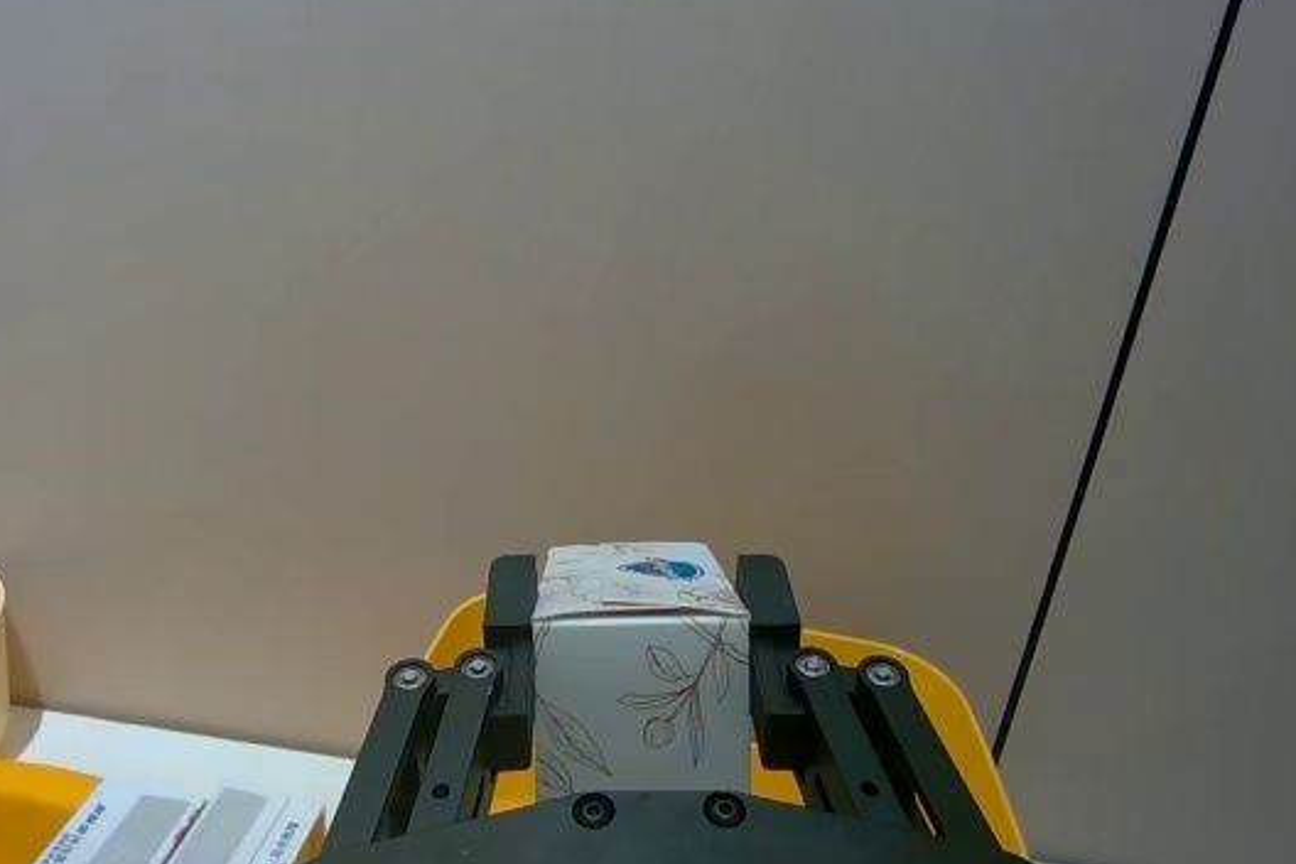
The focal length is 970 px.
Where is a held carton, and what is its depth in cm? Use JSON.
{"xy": [639, 676], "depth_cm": 15.7}
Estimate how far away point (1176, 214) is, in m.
0.327
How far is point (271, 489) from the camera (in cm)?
41.6
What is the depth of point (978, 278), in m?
0.345
